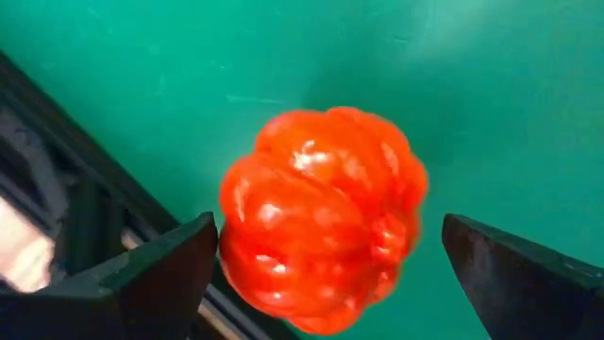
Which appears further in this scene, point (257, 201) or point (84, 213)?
point (84, 213)

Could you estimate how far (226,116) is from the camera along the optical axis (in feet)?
0.533

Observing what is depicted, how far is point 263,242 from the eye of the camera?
9.3cm

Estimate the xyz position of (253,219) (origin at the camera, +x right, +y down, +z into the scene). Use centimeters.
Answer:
(-1.6, 1.4, 9.3)

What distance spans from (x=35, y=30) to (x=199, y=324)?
0.205 metres

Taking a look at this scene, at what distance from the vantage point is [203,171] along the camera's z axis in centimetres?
18.0

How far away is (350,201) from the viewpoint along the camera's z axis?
0.310ft

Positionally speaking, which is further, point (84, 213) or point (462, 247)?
point (84, 213)

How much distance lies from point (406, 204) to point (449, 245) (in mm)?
19

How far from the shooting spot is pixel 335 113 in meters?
0.109

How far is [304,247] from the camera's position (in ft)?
0.296

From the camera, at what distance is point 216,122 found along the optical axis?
16.5 centimetres

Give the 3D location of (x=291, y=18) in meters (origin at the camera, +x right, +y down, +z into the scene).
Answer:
(-0.006, -0.069, 0.136)

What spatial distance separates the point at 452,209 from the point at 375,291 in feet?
0.262

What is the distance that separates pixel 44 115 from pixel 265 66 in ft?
0.443

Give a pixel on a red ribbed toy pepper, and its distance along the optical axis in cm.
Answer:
[321,217], 9.0 cm

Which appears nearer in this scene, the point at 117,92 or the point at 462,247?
the point at 462,247

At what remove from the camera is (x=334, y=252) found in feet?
0.299
